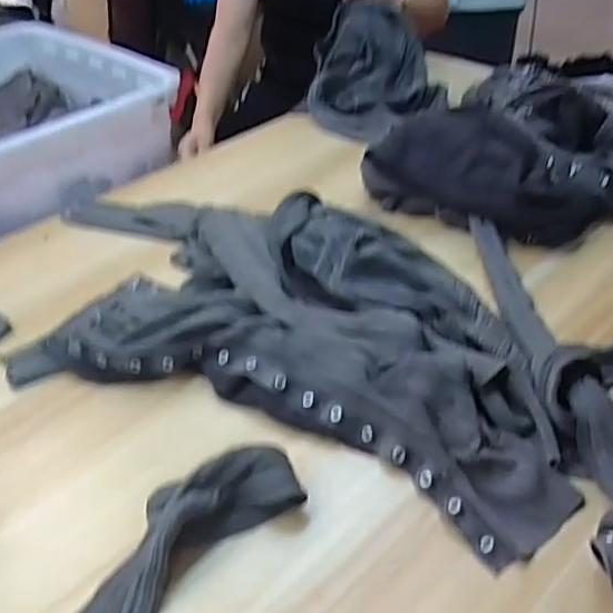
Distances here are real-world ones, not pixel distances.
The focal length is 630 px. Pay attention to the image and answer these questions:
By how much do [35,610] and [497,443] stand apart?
0.387 meters

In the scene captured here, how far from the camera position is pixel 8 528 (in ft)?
1.726

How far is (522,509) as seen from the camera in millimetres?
493

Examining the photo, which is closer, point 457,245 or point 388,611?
point 388,611

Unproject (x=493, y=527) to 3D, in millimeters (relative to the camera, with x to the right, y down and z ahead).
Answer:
(144, 171, 483)

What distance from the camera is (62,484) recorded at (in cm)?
55.3

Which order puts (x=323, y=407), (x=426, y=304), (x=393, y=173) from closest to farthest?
(x=323, y=407) < (x=426, y=304) < (x=393, y=173)

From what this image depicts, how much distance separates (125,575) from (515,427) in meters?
0.347

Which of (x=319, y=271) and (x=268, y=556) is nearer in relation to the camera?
(x=268, y=556)

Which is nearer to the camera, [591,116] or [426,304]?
[426,304]

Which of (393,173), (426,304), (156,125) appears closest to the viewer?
(426,304)

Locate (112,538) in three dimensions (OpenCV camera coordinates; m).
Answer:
(-0.157, 0.188, 0.504)

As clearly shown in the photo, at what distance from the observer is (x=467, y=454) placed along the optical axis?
0.517m

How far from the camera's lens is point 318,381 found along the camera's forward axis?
592mm

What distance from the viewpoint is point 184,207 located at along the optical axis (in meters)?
0.868

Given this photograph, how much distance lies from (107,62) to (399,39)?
107.3cm

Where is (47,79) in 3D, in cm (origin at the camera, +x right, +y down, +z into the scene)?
(-86.5, -75.7, 210.5)

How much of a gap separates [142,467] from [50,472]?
8.6 centimetres

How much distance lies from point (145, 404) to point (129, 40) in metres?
1.995

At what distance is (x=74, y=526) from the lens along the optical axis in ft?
1.694

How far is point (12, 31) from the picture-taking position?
2048mm

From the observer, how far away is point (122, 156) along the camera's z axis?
163.8 centimetres

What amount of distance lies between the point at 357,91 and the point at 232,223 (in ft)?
1.551
